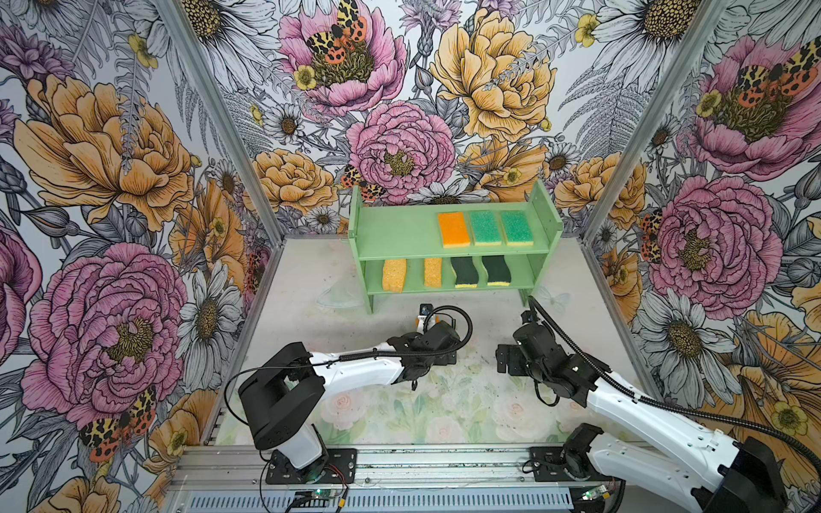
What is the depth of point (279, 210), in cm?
119.8
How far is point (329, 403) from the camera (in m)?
0.85
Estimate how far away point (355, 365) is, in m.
0.53
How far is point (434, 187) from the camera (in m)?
1.13
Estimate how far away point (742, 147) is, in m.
0.69
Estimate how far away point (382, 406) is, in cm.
84.2
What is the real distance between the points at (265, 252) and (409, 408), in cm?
78.3
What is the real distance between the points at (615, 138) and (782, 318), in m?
0.63
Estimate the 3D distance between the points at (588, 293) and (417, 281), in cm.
59.3
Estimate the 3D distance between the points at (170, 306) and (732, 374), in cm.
125.6
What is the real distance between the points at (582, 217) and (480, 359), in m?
0.71
